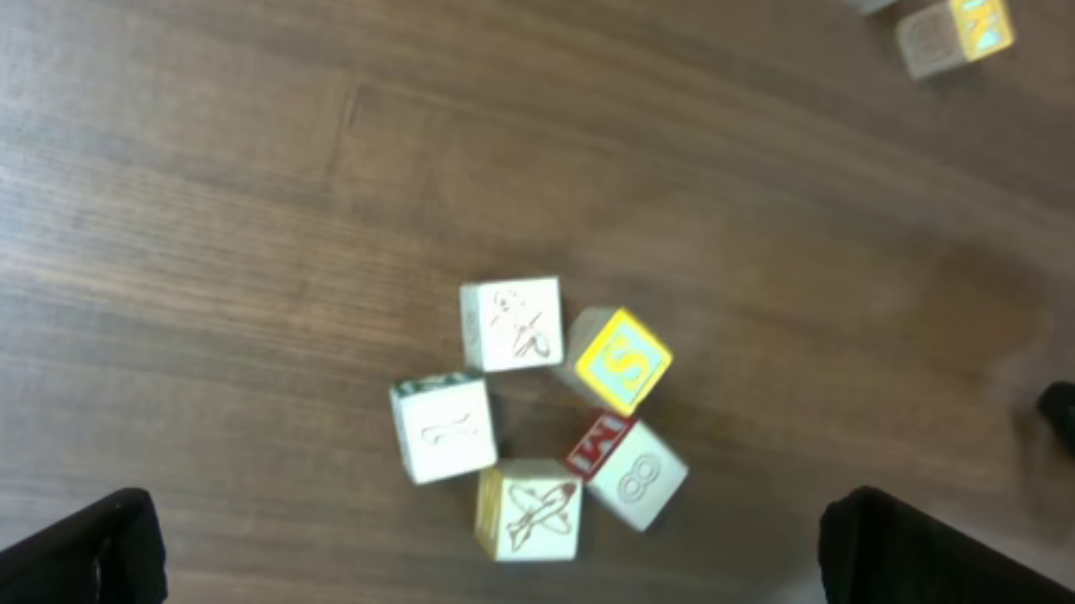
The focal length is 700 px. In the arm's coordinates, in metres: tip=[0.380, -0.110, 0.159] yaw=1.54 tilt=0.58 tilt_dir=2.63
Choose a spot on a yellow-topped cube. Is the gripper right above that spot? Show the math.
Yellow-topped cube: pixel (620, 360)
Going straight down, the gripper lands at: (369, 388)
Gap right in the picture ≈ 0.088 m
Gap up in the picture ≈ 0.012 m
Picture right, in the arm's axes = (cos(yaw), sin(yaw)) = (cos(1.54), sin(1.54)) = (0.031, 1.000)
Picture up, in the arm's axes = (-sin(yaw), cos(yaw)) = (-1.000, 0.031)
Move = gap right × picture right + gap up × picture up = 0.088 × (0.031, 1.000) + 0.012 × (-1.000, 0.031) = (-0.009, 0.088) m
New position = tip + move = (0.380, -0.110) + (-0.009, 0.088) = (0.371, -0.022) m
Length of the move = √((-0.009)² + 0.088²) = 0.088 m
Lined up (within 0.02 m)? 0.088 ≥ 0.02, so no
